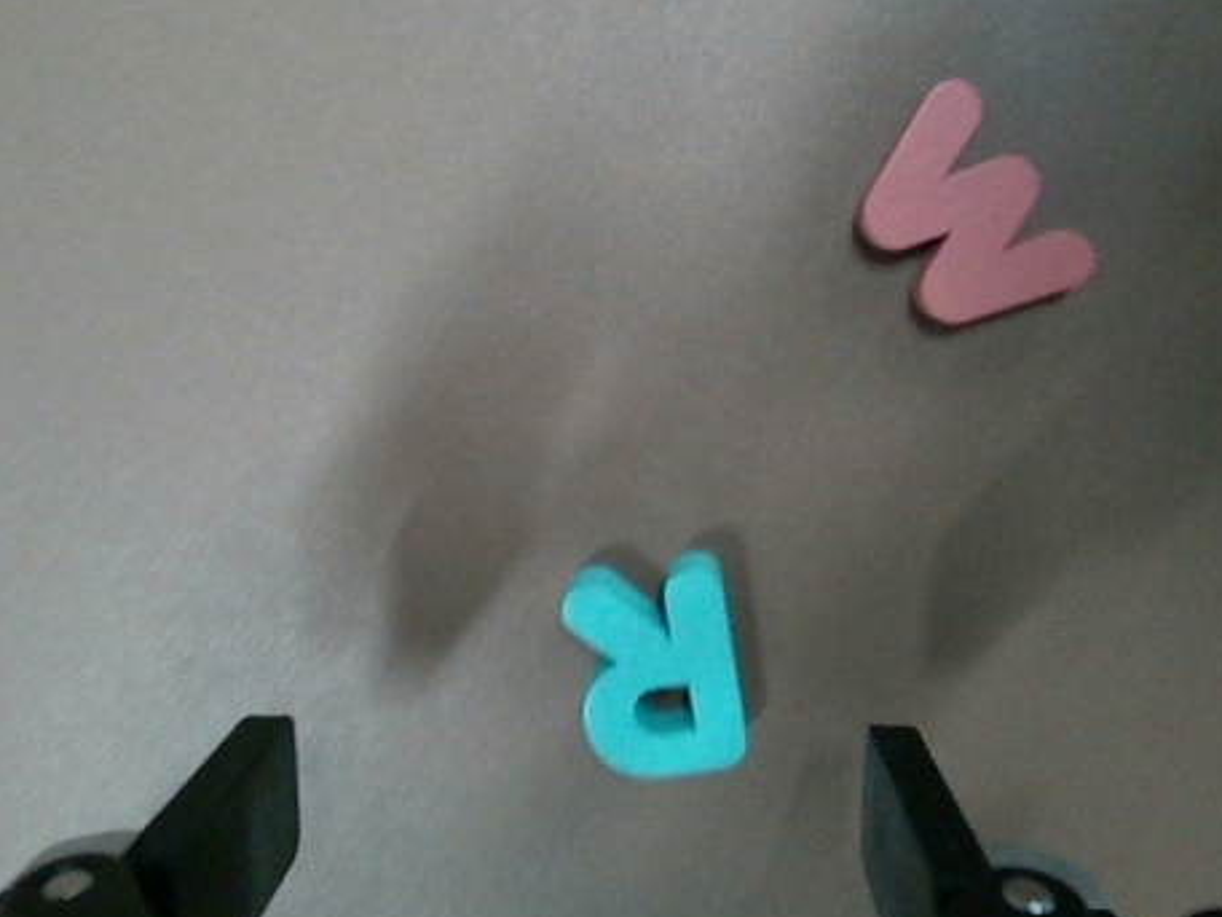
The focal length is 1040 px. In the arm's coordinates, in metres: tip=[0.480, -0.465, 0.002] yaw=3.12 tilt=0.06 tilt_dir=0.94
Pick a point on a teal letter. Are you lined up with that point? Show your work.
Teal letter: pixel (676, 647)
Going straight down, the gripper lands at: (587, 751)
Error right in the picture: about 0.016 m
Error up in the picture: about 0.021 m
Picture right, in the arm's axes = (cos(yaw), sin(yaw)) = (cos(3.12), sin(3.12)) = (-1.000, 0.022)
Picture up, in the arm's axes = (-sin(yaw), cos(yaw)) = (-0.022, -1.000)
Move = error right * picture right + error up * picture up = 0.016 * (-1.000, 0.022) + 0.021 * (-0.022, -1.000) = (-0.016, -0.021) m
Target = tip + move = (0.480, -0.465) + (-0.016, -0.021) = (0.464, -0.486) m
Distance to move = sqrt((-0.016)^2 + (-0.021)^2) = 0.026 m
Lined up (within 0.02 m)? 0.026 >= 0.02, so no
